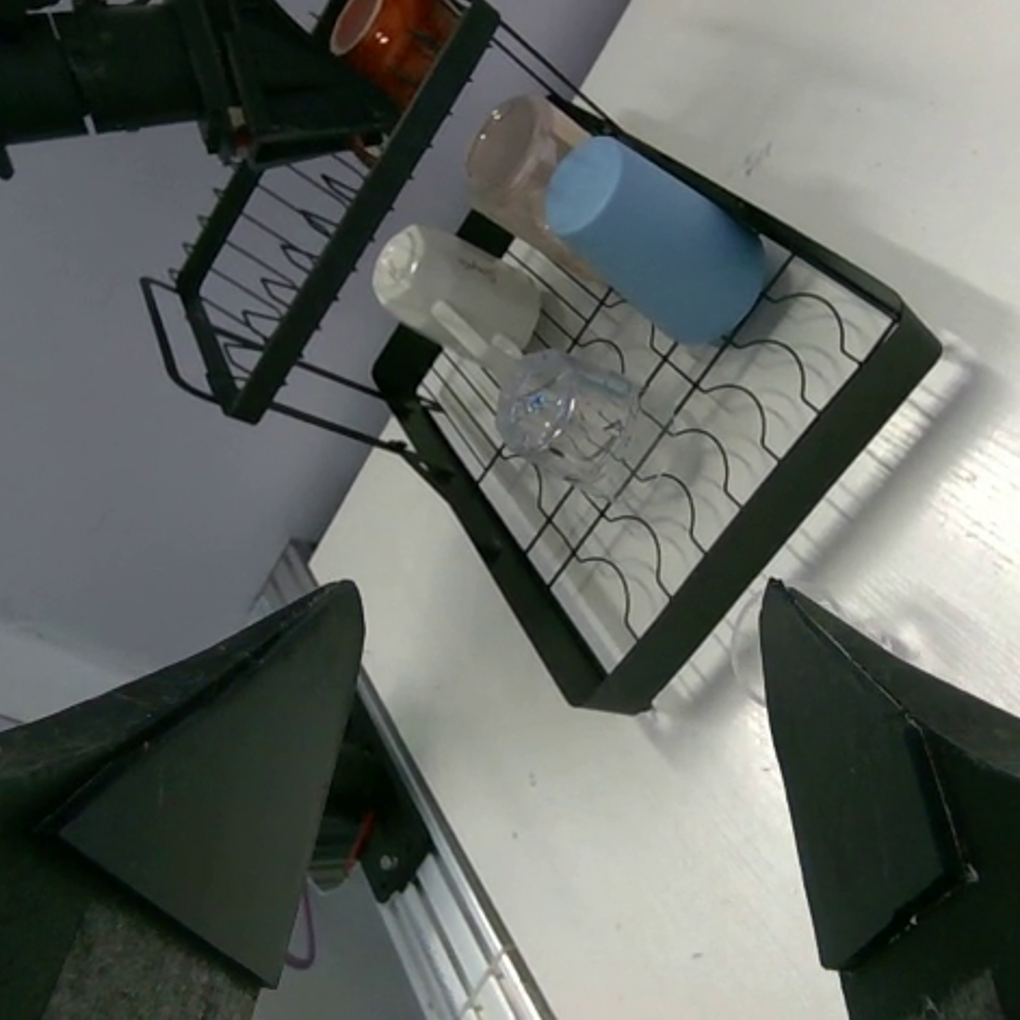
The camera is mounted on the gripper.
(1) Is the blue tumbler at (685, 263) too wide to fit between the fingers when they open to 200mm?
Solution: no
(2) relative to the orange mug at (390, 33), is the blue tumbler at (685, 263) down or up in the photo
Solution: down
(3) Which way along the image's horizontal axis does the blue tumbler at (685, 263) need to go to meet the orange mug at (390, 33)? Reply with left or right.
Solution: left
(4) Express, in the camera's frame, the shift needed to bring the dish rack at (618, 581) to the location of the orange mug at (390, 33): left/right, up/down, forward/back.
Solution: left by 131mm, then up by 316mm, then back by 95mm
